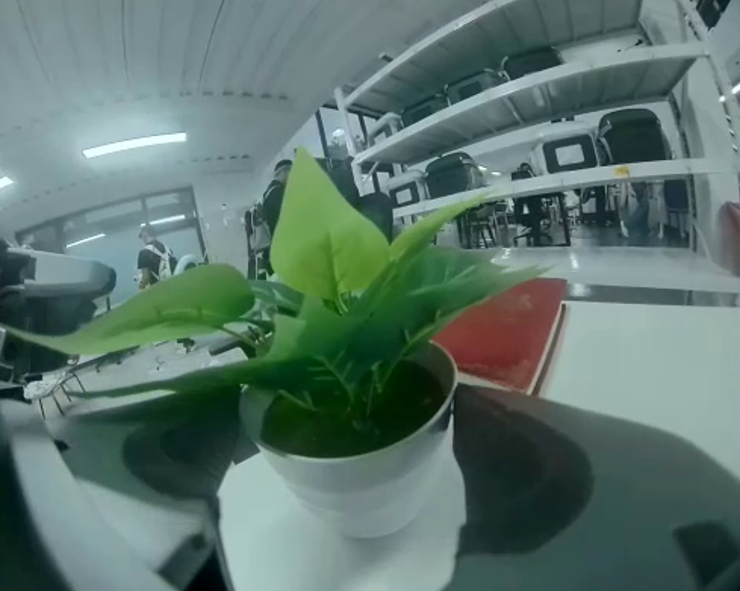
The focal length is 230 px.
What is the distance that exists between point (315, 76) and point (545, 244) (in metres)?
3.77

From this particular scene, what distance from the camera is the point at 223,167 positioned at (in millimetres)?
3215

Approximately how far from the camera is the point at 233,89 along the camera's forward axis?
5.329 ft

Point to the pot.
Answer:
(348, 461)

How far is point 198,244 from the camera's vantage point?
10.667 feet

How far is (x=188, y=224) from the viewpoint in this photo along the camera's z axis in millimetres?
3090

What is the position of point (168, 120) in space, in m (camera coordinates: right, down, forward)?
(-2.277, -2.011, 1.559)

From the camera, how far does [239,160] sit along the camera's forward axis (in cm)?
340.4

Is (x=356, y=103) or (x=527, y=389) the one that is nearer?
(x=527, y=389)

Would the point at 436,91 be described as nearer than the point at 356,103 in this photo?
Yes

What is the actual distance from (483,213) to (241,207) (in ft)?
13.76

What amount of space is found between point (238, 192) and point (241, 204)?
0.838ft

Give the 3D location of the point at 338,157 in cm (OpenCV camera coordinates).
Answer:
(-76.1, -354.8, 520.1)

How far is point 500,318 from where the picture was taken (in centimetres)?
23.6

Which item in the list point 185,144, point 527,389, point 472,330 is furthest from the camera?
point 185,144

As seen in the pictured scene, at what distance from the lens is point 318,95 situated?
207.0cm

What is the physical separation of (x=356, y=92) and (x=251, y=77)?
1.54 metres

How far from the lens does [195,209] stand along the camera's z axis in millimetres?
3123
